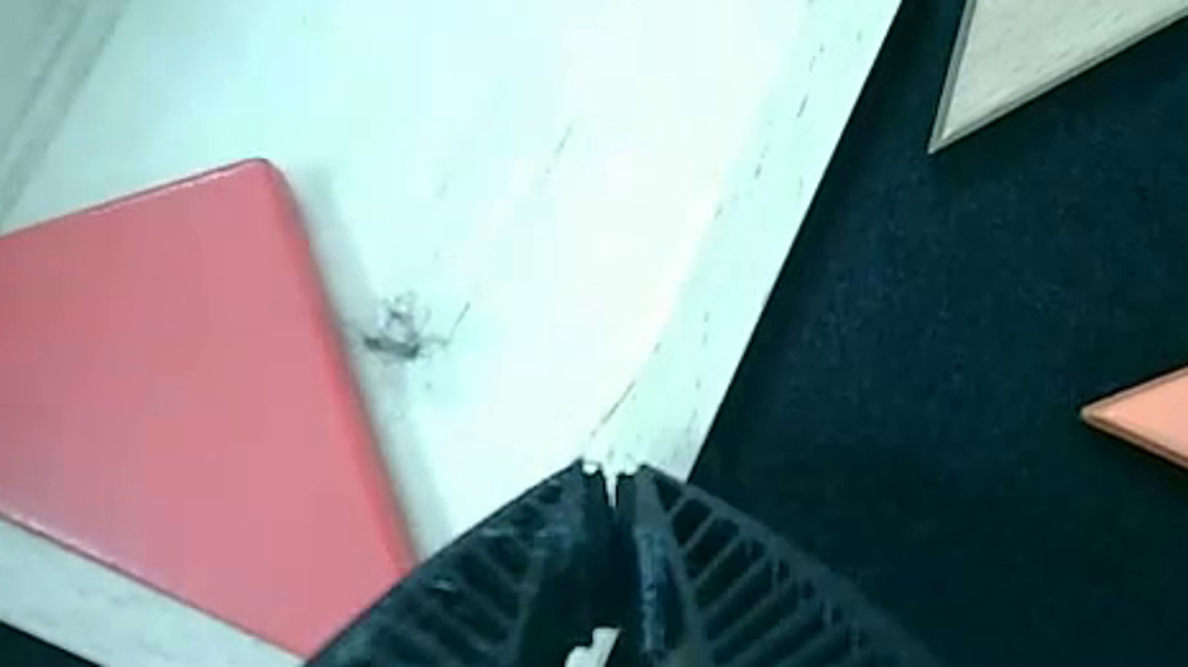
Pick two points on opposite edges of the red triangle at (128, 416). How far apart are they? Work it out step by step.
Actual size ≈ 5.0 cm
Edges: (67, 218), (186, 603)
Apparent size = sqrt((186 - 67)^2 + (603 - 218)^2) = 403 px
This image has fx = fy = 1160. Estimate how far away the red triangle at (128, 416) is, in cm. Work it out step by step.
Distance = focal length * actual size / apparent size = 1160 * 5.0 / 403 = 14.4 cm
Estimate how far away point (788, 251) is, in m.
0.152
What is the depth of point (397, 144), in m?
0.150
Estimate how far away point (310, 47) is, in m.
0.150
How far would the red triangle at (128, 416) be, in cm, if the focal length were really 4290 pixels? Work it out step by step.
Distance = focal length * actual size / apparent size = 4290 * 5.0 / 403 = 53.2 cm
